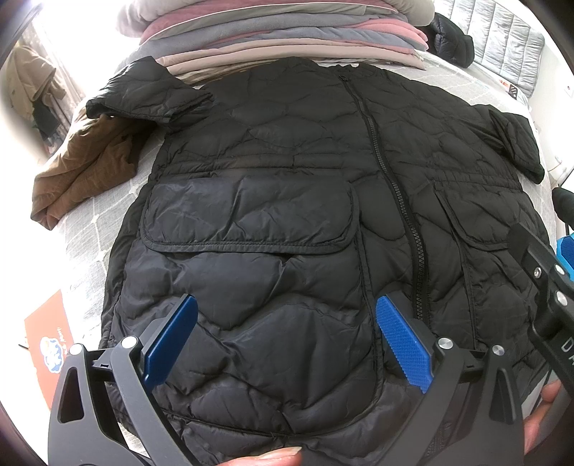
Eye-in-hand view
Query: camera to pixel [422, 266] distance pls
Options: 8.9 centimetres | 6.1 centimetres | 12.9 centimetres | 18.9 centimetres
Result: 18.9 centimetres
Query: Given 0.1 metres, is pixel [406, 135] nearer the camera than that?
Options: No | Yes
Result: No
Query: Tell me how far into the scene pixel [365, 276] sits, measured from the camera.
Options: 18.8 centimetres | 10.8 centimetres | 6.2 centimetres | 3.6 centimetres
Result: 18.8 centimetres
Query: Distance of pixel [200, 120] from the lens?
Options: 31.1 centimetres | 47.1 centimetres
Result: 31.1 centimetres
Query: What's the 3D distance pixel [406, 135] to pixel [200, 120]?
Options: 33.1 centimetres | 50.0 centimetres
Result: 33.1 centimetres
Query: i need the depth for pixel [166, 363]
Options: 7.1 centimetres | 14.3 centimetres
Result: 7.1 centimetres
